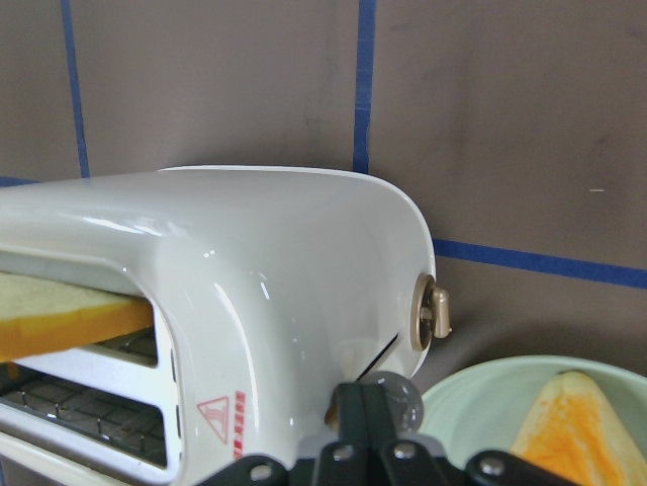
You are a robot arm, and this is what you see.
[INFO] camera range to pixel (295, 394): 13.9 cm
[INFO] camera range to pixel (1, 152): 42.6 cm
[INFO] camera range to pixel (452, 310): 28.0 cm
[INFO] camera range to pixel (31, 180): 41.7 cm
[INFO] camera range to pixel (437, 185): 26.4 cm
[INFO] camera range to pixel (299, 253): 15.9 cm
